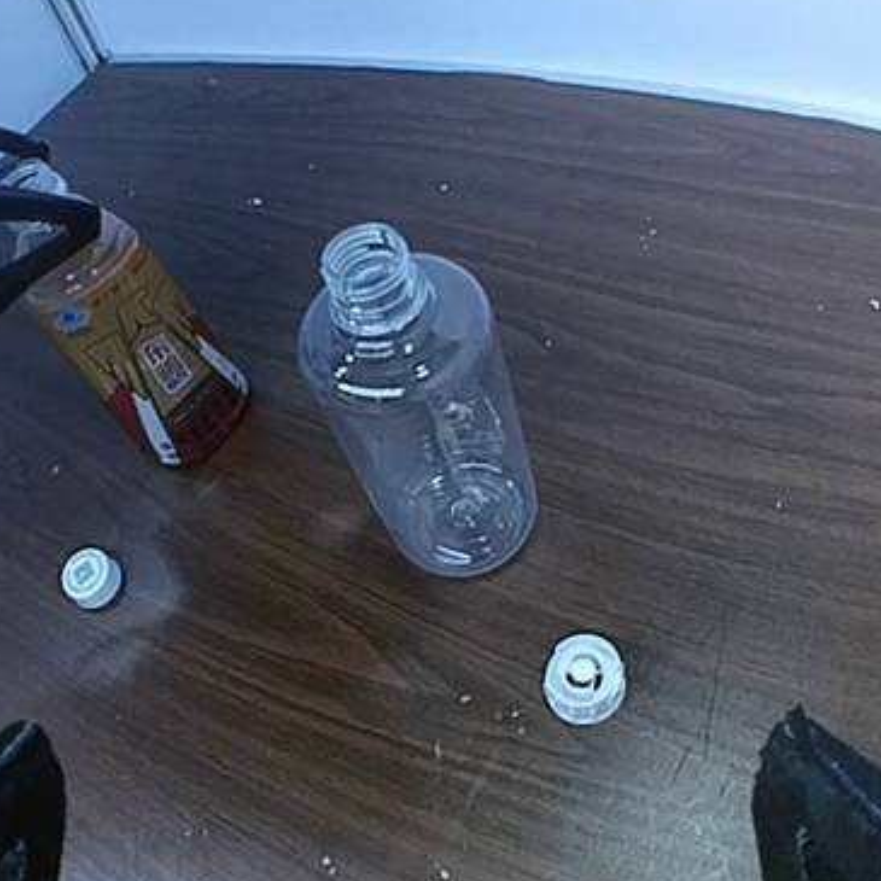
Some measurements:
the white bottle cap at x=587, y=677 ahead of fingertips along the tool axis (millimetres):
153
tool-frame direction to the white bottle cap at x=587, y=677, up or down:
down
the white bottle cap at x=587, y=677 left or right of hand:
right
